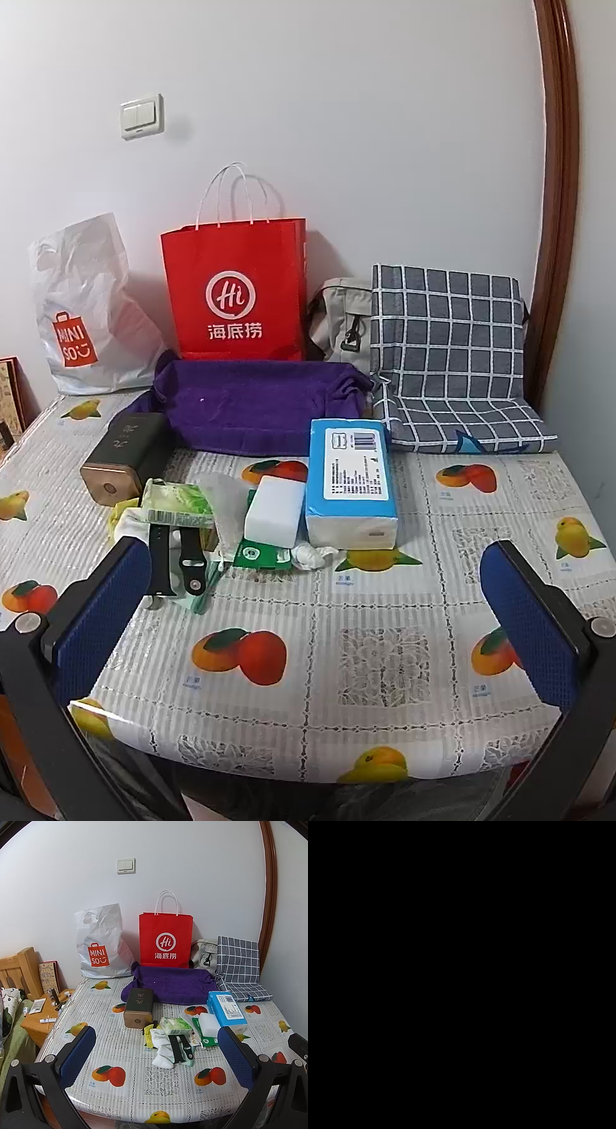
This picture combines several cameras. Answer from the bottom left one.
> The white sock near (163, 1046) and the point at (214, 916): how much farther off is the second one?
roughly 36.4 cm
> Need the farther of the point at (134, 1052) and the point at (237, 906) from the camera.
the point at (237, 906)
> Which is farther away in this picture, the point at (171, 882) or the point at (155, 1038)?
the point at (171, 882)
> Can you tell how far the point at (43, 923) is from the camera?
roughly 66.2 cm
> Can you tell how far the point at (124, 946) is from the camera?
roughly 60.6 cm
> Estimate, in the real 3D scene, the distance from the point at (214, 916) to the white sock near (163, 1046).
roughly 67.2 cm
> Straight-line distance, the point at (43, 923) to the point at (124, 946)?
roughly 59.1 cm
